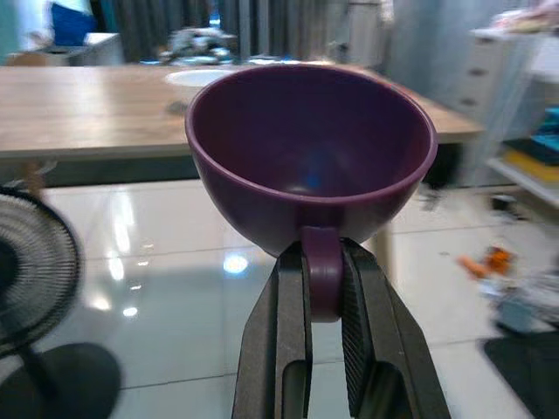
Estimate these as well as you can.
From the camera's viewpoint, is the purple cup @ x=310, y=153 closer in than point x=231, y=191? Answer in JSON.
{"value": false}
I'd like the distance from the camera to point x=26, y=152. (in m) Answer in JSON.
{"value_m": 0.487}
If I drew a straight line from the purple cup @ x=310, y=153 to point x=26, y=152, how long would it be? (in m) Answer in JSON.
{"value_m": 0.482}
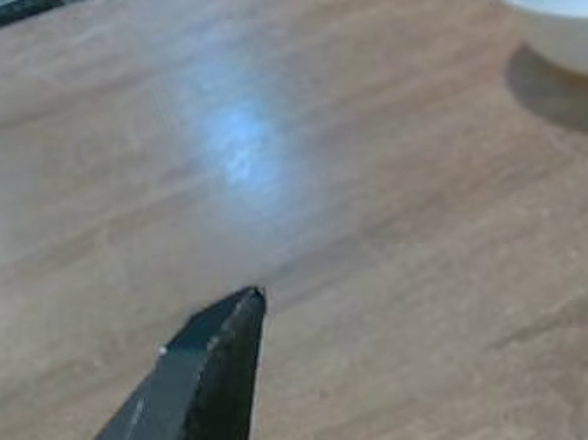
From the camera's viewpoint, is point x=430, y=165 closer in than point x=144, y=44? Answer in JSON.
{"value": true}
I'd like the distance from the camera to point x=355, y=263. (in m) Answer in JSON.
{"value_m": 0.301}
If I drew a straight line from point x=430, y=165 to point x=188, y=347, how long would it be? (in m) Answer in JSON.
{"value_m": 0.268}
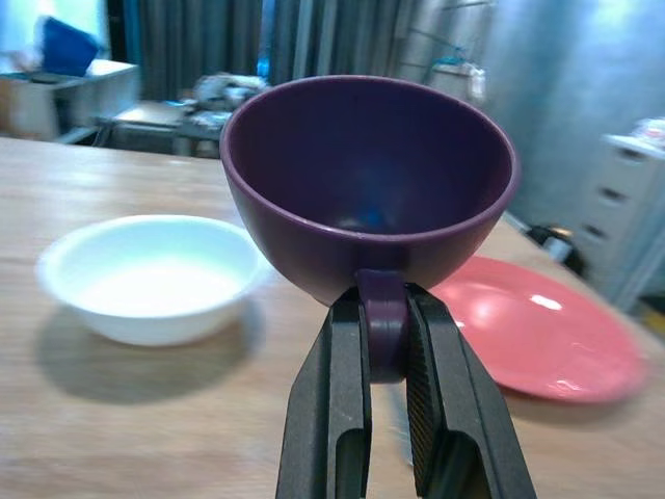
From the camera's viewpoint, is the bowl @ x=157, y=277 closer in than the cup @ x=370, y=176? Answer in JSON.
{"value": false}
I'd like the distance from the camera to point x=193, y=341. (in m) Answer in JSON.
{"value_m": 0.307}
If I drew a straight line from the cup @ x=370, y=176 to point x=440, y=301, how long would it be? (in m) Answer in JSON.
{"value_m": 0.098}
